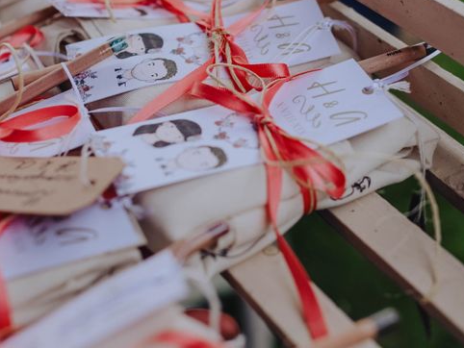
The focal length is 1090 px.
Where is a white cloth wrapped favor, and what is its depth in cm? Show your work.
Position in the image: (249, 192)
Endpoints: (145, 233), (437, 137)
Apparent size = √((437 - 145)² + (233 - 137)²) = 307 px
Physical size ≈ 15.0 cm
Depth = focal length · physical size / apparent size = 1090 · 15.0 / 307 = 53.3 cm
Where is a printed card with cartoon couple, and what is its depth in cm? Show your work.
Position in the image: (238, 135)
Endpoints: (96, 155), (385, 94)
Apparent size = √((385 - 96)² + (155 - 94)²) = 295 px
Physical size ≈ 15.0 cm
Depth = focal length · physical size / apparent size = 1090 · 15.0 / 295 = 55.4 cm
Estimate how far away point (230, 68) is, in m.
0.593
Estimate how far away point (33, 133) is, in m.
0.566
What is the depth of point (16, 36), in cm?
66.3
